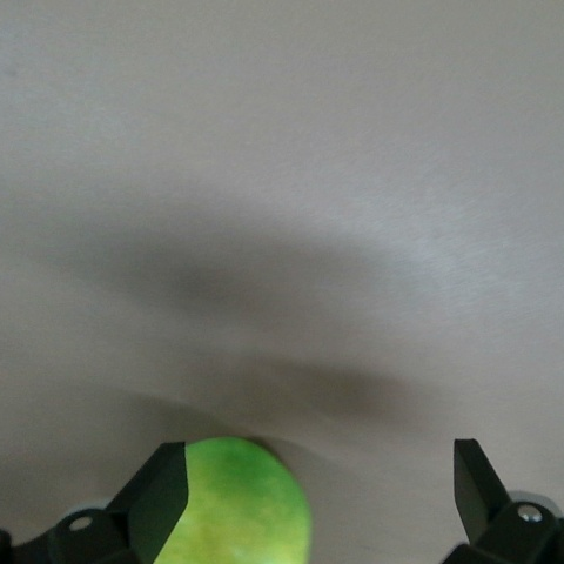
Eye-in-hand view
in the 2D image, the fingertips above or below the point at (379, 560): Above.
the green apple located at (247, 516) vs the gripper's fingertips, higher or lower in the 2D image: Lower.
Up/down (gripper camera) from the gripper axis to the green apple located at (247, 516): Down.
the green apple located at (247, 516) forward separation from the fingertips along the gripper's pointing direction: 6 millimeters.
